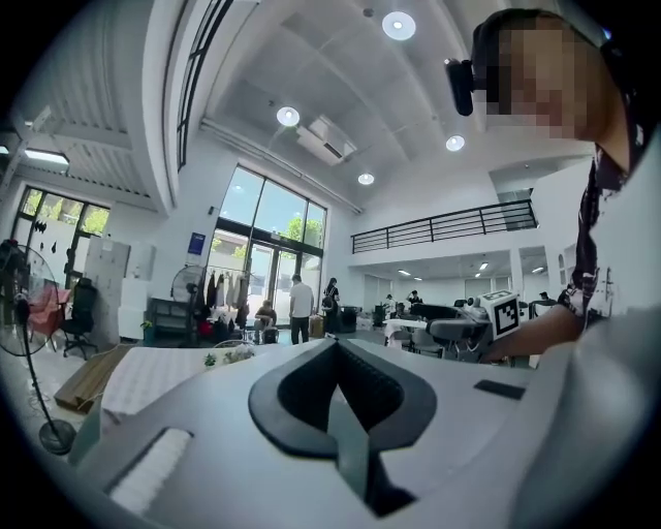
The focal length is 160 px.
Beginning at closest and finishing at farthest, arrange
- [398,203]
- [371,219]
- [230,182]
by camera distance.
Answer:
1. [230,182]
2. [398,203]
3. [371,219]

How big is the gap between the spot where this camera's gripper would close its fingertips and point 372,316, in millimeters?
6803

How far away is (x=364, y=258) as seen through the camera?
5842 mm

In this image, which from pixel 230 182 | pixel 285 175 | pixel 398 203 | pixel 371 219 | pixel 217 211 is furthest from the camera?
pixel 371 219

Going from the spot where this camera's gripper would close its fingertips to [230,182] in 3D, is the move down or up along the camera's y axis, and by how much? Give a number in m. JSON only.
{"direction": "up", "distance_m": 2.211}

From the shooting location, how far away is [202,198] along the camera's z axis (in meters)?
2.834

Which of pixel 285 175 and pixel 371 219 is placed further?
pixel 371 219

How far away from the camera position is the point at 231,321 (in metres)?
3.036

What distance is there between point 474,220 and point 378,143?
3.876 meters

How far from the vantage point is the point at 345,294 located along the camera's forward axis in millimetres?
5930

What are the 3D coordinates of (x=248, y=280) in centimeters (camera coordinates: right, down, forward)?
(-193.5, 45.5, 333.1)

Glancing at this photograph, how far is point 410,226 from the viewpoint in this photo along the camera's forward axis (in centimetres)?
484.1

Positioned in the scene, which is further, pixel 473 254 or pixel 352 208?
pixel 352 208

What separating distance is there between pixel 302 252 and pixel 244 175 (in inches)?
117.13

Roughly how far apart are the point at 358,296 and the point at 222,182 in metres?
6.181

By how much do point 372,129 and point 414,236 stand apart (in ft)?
12.082

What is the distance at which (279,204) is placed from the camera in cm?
466.9

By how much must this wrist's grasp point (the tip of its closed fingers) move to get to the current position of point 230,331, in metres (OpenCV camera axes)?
(-2.212, 1.479, 2.763)

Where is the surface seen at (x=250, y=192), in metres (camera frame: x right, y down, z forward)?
(-2.354, -1.966, 3.982)

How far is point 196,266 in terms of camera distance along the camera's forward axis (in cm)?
262.8

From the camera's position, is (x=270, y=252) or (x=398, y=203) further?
(x=398, y=203)

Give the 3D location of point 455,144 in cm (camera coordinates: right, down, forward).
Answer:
(327.8, -310.0, 288.0)

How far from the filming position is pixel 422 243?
4390mm

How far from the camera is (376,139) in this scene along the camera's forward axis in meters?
4.277

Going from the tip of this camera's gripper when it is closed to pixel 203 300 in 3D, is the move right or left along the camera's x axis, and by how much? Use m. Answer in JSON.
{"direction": "left", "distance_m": 2.752}

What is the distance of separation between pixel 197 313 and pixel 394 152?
7.232 metres

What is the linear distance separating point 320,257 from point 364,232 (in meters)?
2.022
